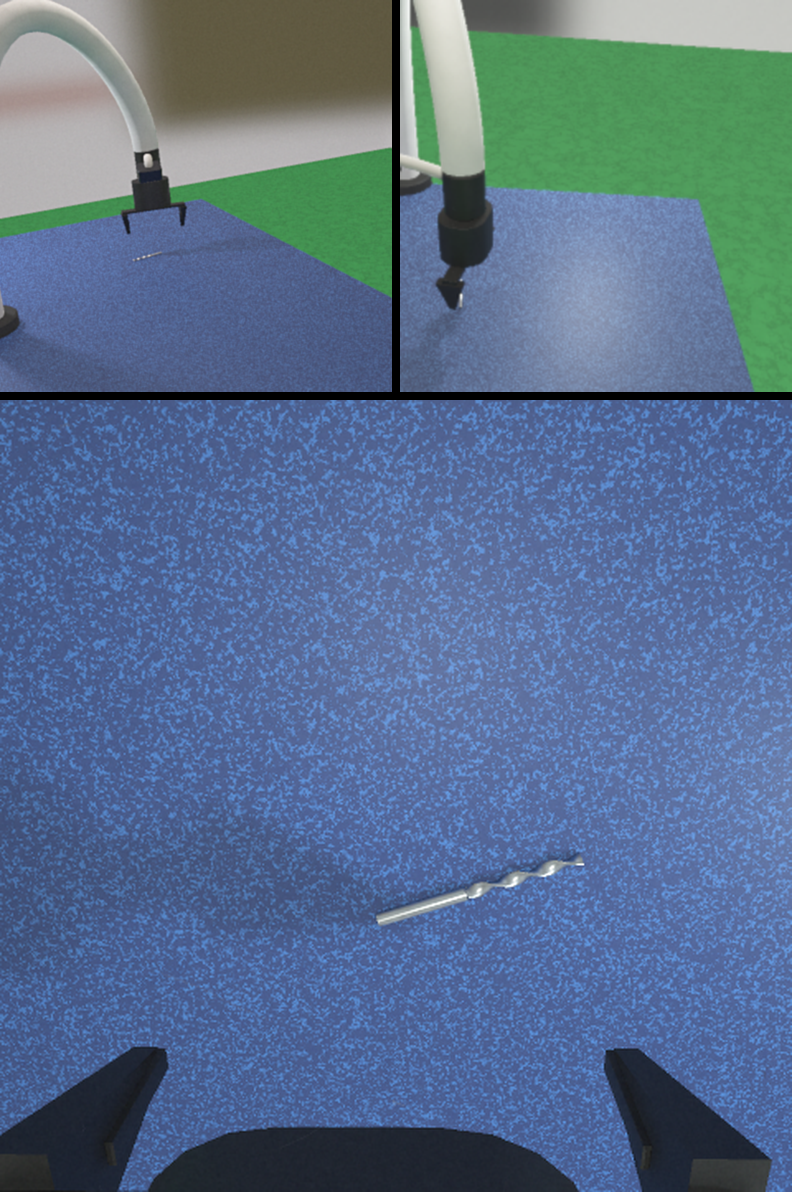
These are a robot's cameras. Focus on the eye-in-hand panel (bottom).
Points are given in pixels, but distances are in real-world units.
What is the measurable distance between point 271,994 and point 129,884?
0.178 ft

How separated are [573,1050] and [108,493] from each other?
205 millimetres

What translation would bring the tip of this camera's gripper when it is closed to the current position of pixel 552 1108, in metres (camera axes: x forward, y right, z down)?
(0.061, 0.054, 0.042)

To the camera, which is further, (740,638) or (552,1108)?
(552,1108)

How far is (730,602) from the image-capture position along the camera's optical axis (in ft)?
0.534

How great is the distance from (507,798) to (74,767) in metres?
0.120

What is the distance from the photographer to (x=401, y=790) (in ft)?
0.593

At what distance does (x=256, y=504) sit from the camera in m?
0.160

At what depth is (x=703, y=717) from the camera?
0.172 meters

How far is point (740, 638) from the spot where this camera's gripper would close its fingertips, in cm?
13.8

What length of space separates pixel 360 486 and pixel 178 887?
0.121 metres

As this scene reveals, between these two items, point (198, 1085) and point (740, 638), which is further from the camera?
point (198, 1085)

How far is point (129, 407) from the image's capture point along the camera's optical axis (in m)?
0.155

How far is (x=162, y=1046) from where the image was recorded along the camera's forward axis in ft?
0.686

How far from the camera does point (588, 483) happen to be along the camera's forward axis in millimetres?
156

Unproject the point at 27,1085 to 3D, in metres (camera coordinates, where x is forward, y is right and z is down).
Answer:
(0.216, -0.121, 0.095)

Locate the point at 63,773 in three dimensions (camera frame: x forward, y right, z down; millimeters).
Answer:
(183, -92, -6)

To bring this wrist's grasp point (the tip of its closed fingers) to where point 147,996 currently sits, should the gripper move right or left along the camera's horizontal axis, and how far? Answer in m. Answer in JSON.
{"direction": "left", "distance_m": 0.075}

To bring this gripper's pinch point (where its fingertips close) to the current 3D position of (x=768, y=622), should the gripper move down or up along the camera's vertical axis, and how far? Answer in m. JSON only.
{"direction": "up", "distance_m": 0.105}

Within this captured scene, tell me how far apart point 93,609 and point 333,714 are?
67mm

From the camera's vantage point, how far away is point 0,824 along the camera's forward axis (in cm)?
18.8

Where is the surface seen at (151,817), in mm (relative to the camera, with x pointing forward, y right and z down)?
(186, -69, 6)

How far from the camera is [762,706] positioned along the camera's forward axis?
170 mm

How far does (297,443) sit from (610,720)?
105mm
